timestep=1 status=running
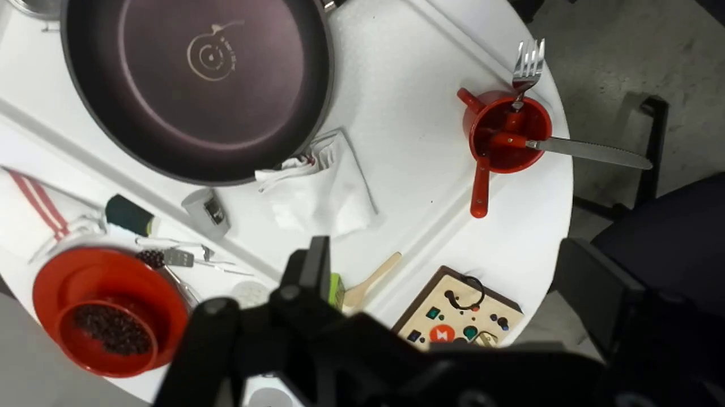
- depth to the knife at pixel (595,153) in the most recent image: 42.8 centimeters.
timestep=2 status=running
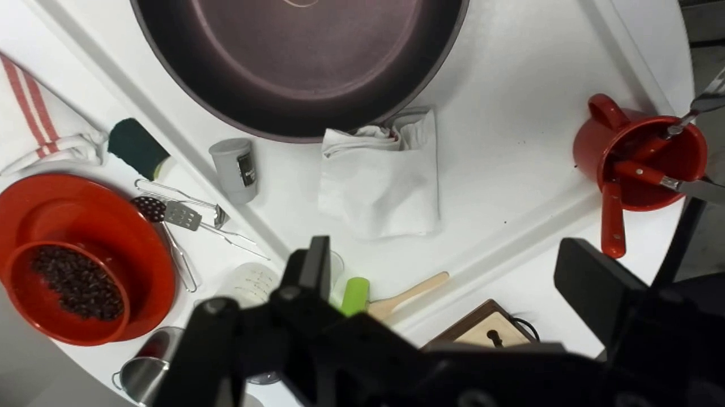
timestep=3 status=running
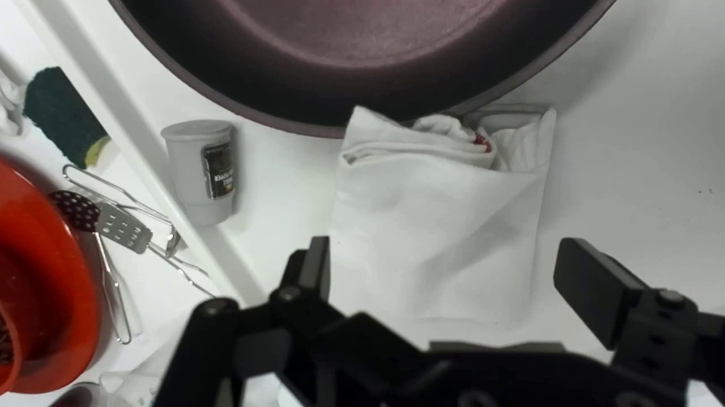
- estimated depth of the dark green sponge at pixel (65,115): 31.5 centimeters.
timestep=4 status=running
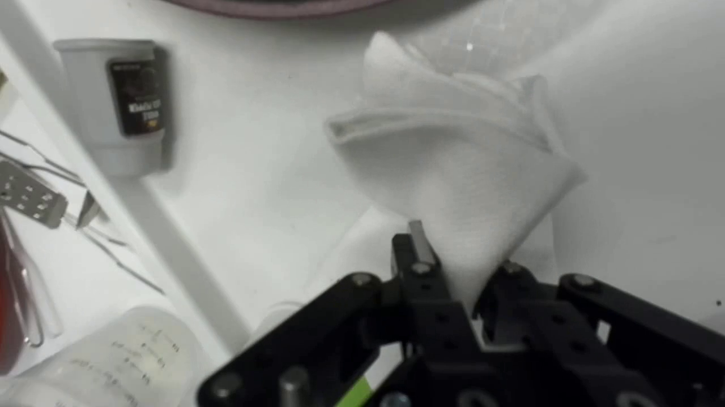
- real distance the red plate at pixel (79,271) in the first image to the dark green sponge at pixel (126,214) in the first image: 14.9 centimeters.
